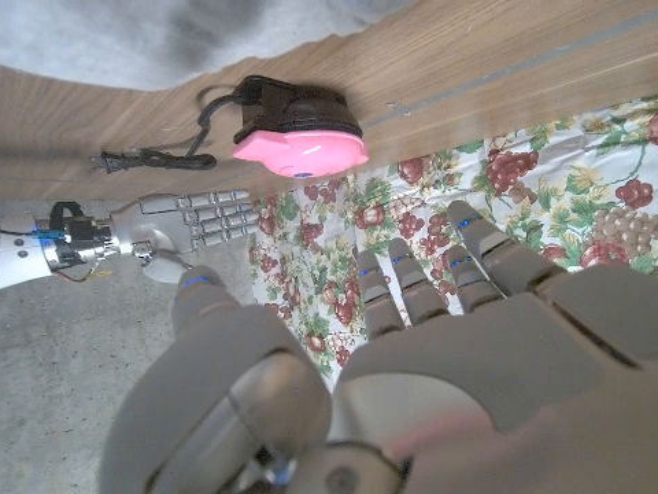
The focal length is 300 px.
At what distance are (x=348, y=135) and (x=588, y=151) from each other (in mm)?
408

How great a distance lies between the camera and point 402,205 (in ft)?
2.289

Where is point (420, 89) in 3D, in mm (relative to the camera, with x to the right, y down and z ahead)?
(107, -166, 347)

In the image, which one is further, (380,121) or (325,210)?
(325,210)

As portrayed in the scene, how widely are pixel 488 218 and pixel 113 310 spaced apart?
0.959m

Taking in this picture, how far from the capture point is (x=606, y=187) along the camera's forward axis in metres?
0.433

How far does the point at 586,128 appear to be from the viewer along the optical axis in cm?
44.5

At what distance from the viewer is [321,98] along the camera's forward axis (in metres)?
0.337

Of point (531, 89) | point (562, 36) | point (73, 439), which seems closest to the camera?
point (562, 36)

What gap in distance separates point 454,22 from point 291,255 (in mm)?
847

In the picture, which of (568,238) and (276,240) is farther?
(276,240)

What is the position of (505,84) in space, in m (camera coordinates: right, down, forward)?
(0.209, -0.176, 0.342)

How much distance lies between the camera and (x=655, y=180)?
1.301ft

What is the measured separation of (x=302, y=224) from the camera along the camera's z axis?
98.2 cm

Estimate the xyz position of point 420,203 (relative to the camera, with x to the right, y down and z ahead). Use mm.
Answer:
(210, -89, 672)

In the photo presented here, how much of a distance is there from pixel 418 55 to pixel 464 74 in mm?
70

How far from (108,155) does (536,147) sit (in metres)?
0.686

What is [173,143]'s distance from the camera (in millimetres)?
472

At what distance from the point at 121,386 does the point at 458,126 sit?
1.001m

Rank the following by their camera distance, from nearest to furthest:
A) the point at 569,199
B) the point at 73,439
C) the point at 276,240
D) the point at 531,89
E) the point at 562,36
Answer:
the point at 562,36
the point at 531,89
the point at 569,199
the point at 73,439
the point at 276,240

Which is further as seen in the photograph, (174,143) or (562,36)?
(174,143)

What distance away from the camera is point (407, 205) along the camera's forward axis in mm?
691

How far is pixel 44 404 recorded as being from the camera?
78.6 centimetres
